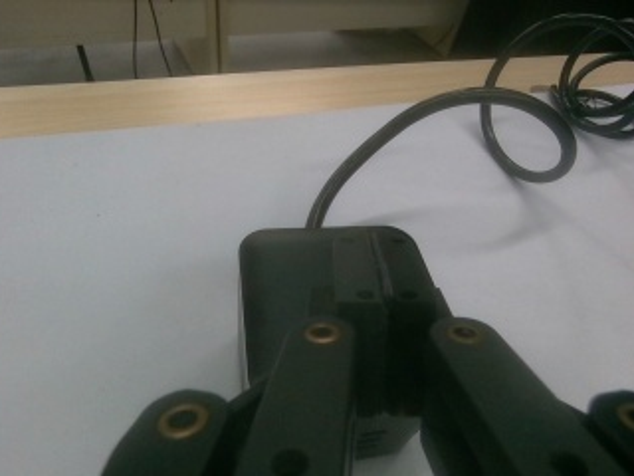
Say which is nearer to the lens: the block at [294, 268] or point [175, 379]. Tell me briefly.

For the block at [294, 268] versus point [175, 379], closer to the camera is the block at [294, 268].

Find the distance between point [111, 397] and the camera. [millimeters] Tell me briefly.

The range from the camera to point [111, 397] is 156 millimeters.

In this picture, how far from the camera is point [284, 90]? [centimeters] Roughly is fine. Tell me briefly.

The camera is separated from point [284, 90] by 35 centimeters.

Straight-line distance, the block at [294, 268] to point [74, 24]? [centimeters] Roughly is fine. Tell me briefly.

The distance from the block at [294, 268] to point [74, 24] is 130 centimeters.

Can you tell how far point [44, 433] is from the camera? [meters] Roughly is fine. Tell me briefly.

Seen from the camera, point [44, 433] lies at a depth of 0.15 meters.

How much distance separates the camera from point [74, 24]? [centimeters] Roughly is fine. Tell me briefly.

Seen from the camera, point [74, 24] lies at a depth of 112 centimeters.

